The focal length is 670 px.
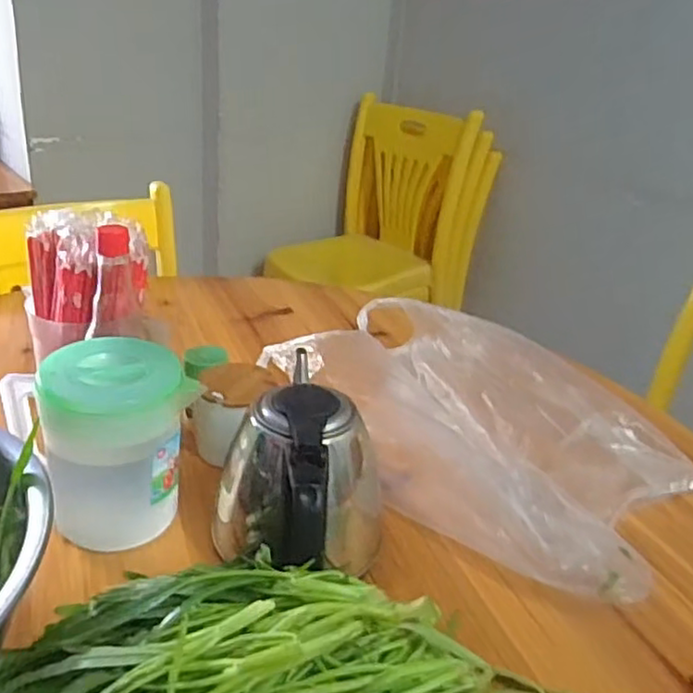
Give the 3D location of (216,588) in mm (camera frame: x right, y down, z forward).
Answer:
(-79, 145, 403)

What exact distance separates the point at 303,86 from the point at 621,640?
159.4 centimetres

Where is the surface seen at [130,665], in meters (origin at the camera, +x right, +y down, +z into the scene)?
(-0.117, 0.172, 0.361)

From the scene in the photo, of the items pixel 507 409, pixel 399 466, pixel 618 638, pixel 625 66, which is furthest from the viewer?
pixel 625 66

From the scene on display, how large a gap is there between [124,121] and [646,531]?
4.715 feet

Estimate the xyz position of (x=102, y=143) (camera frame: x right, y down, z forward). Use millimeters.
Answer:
(-599, -496, 1572)

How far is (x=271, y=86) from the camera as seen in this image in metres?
1.729

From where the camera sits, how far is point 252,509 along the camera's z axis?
0.521 metres

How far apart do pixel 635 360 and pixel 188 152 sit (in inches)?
49.09

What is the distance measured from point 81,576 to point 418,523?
11.51 inches

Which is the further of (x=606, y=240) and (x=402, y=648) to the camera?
(x=606, y=240)

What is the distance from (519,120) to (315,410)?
1531mm

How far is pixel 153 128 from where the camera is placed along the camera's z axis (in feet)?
5.384

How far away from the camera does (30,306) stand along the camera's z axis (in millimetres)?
644

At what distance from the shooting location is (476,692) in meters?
0.360

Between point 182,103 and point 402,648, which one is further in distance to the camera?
point 182,103

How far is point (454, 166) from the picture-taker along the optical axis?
171.0cm

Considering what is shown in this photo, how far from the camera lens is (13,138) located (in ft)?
4.942

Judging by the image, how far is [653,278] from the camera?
1.622 m

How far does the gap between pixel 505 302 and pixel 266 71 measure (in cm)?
95.2

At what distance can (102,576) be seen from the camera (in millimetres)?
517

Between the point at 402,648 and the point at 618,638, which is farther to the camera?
the point at 618,638

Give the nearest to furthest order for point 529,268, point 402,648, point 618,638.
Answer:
point 402,648 → point 618,638 → point 529,268
